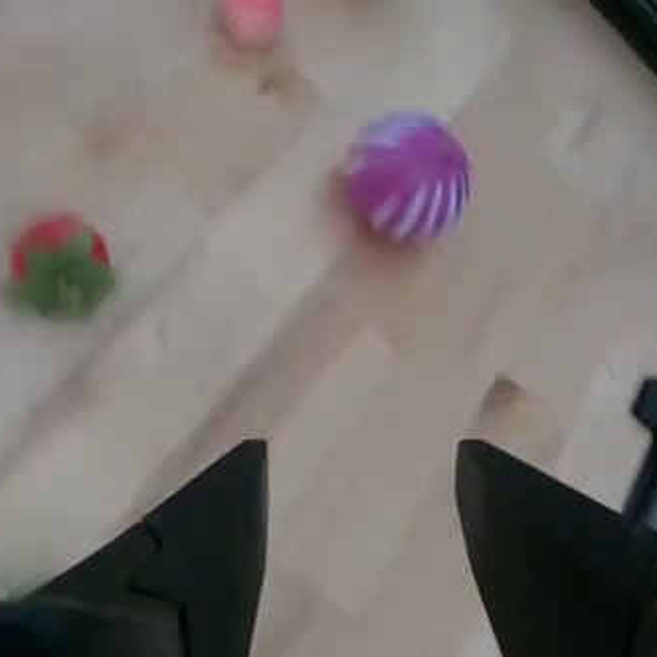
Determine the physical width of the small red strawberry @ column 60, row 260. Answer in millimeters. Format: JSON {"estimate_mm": 31}
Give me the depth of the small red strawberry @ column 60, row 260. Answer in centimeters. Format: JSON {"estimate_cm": 20.4}
